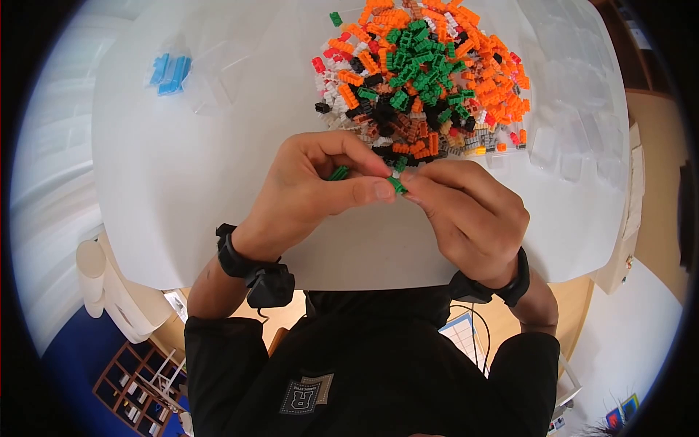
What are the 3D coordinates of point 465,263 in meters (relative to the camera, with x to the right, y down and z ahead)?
(0.086, 0.036, 0.153)

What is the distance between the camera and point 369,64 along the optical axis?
14.5 cm

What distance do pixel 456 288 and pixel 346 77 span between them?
0.23m

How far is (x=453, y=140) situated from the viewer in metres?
0.19

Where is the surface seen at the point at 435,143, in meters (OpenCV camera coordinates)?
(0.074, -0.066, 0.184)

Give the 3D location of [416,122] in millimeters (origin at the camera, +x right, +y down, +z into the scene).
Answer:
(53, -80, 171)

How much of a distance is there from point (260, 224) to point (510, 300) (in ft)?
0.80

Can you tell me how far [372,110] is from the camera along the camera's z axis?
0.544 ft

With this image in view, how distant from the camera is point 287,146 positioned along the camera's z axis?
158 mm

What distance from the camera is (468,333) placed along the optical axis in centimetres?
119.8

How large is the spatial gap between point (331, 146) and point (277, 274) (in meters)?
0.12

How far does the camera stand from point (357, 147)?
0.509 feet

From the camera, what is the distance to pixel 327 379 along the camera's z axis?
21.5 centimetres

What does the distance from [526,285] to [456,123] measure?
177 millimetres

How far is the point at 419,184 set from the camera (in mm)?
143

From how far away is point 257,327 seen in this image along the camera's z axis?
0.956 feet
